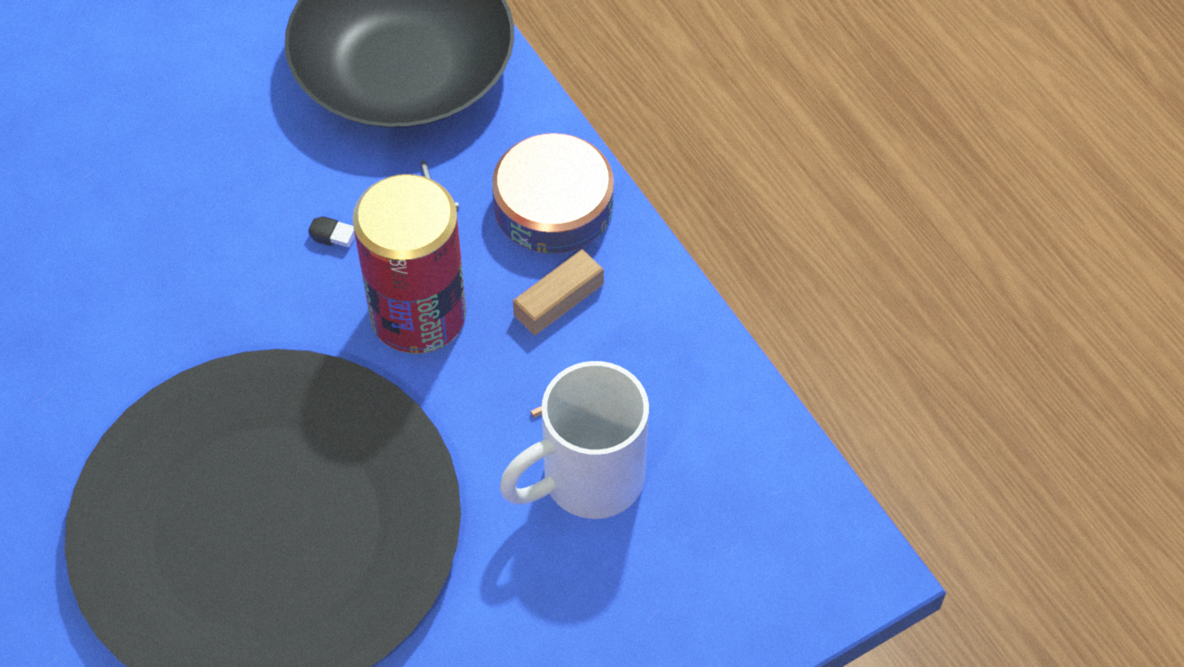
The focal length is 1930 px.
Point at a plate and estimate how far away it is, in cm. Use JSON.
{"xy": [263, 517], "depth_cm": 123.7}
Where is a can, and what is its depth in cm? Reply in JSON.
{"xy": [553, 193], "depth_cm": 133.4}
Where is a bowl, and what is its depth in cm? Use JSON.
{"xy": [398, 56], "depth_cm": 143.8}
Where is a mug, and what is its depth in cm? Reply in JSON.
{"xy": [588, 422], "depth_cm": 126.1}
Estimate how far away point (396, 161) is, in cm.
139.2
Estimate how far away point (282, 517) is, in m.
1.237
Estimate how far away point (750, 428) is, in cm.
127.6
